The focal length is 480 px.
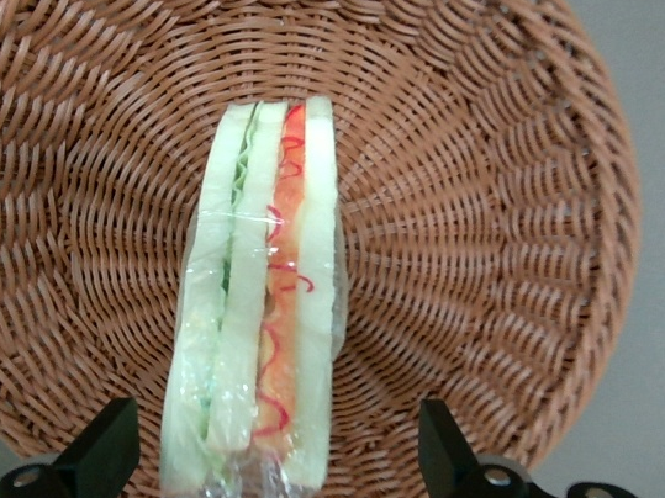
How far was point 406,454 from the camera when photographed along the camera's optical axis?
0.239m

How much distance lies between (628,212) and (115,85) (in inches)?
8.88

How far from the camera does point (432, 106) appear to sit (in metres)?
0.221

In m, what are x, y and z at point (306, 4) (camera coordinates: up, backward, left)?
(0.109, -0.212, 0.012)

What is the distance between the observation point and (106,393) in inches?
9.48

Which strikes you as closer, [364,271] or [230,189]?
[230,189]

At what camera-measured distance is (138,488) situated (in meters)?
0.225

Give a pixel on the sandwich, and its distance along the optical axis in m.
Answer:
(259, 335), 0.145 m

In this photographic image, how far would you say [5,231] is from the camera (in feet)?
0.692

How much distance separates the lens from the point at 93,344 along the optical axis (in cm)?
24.3

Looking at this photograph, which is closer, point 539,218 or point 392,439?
point 539,218

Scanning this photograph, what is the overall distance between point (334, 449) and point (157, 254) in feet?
0.450

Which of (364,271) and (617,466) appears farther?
(617,466)

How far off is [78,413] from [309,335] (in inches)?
5.87

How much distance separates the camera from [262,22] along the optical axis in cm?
21.4

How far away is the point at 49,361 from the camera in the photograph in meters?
0.224

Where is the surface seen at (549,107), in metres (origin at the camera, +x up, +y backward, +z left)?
(0.056, -0.191, -0.085)

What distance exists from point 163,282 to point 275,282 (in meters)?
0.106
